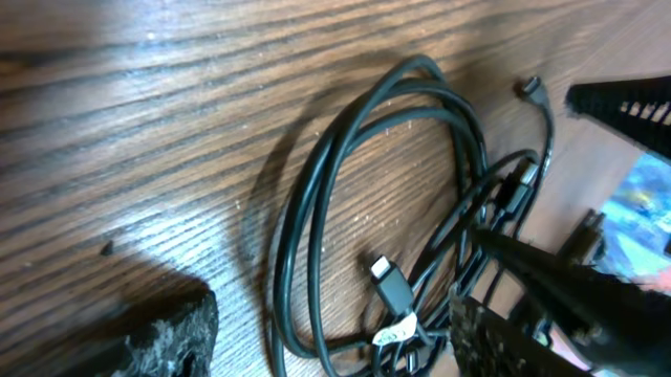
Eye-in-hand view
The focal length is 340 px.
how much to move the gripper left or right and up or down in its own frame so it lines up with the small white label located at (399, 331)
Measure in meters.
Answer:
You'd move 0.031 meters right and 0.060 meters down.
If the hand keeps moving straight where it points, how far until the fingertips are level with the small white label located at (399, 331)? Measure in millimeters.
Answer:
About 45 millimeters, forward only.
